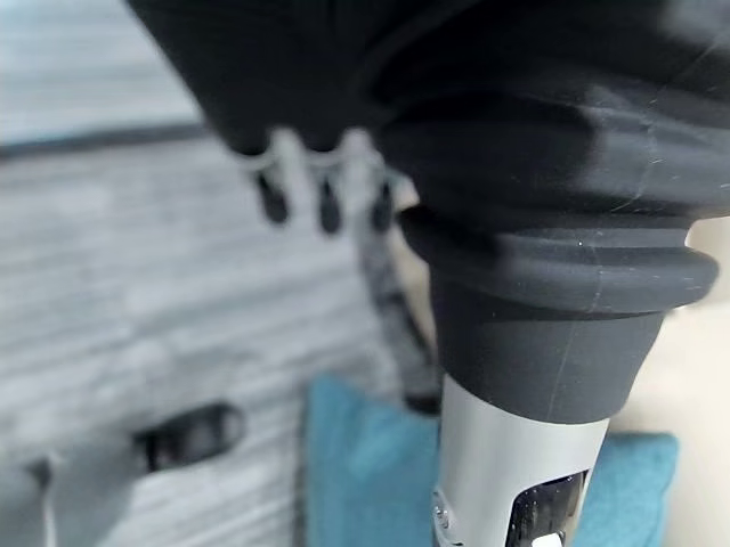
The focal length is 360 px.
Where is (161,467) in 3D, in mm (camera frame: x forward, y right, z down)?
(464, -274, 226)

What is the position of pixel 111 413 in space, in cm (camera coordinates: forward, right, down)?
(47.1, -34.4, 15.7)

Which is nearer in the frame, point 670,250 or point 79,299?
point 670,250

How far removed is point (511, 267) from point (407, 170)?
0.032 meters

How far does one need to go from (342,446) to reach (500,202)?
38.5 centimetres

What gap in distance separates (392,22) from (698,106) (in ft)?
0.169

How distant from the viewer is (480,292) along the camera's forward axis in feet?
0.254

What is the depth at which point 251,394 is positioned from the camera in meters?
0.515

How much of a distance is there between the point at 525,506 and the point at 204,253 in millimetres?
558

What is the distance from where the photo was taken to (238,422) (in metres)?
0.502

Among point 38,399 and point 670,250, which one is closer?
point 670,250

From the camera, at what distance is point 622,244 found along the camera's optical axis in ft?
0.220

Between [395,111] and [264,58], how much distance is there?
2.8 cm

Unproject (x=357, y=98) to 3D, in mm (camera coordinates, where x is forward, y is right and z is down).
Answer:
(79, -3, -43)

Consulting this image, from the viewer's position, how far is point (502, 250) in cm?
6.8

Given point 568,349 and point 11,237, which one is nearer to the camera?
point 568,349

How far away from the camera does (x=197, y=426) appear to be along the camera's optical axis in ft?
1.604

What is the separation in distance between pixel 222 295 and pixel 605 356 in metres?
0.541

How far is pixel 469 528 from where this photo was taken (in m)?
0.106

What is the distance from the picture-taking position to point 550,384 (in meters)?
0.082

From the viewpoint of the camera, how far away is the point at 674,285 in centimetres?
6.7
